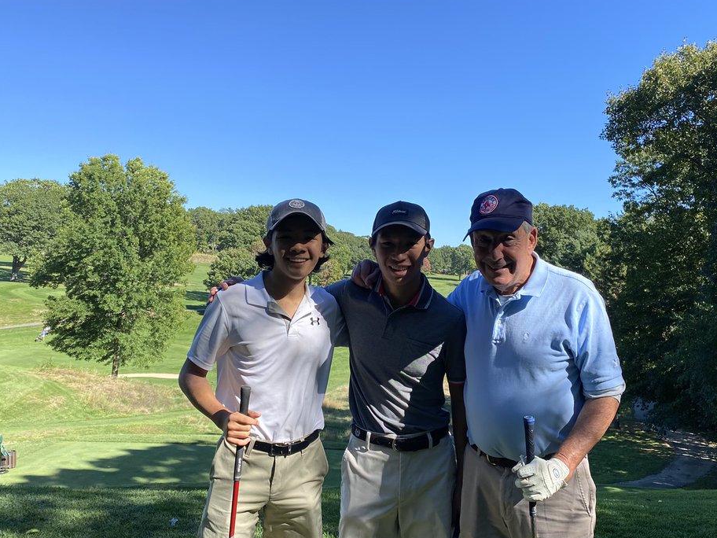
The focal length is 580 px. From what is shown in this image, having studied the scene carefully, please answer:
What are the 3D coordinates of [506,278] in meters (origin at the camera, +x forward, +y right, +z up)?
(2.76, 0.71, -0.04)

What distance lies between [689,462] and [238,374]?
81.0ft

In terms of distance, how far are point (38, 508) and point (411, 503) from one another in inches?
153

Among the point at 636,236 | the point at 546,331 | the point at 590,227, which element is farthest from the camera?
the point at 590,227

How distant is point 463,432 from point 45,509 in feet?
13.5

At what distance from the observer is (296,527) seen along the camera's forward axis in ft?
10.4

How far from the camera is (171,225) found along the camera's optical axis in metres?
35.3

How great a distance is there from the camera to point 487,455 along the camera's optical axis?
2.82m

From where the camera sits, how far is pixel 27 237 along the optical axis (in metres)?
78.2

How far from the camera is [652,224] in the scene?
82.1 feet

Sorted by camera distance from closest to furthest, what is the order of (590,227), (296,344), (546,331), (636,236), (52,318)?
1. (546,331)
2. (296,344)
3. (636,236)
4. (52,318)
5. (590,227)

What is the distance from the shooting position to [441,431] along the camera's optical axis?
3111 millimetres

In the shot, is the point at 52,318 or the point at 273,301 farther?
the point at 52,318

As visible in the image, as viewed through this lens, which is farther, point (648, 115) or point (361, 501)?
point (648, 115)

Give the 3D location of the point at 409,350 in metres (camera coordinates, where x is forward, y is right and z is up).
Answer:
(3.02, 0.27, -0.43)

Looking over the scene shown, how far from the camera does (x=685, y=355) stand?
18.5 m

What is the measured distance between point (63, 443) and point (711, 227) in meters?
21.6

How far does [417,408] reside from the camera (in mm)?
3048

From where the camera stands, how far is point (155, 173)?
117 feet

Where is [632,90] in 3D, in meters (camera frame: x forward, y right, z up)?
(21.94, 10.47, 6.82)

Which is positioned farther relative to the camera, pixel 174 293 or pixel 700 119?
pixel 174 293

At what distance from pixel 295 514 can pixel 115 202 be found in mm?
34304

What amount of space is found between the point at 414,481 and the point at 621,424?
105 ft
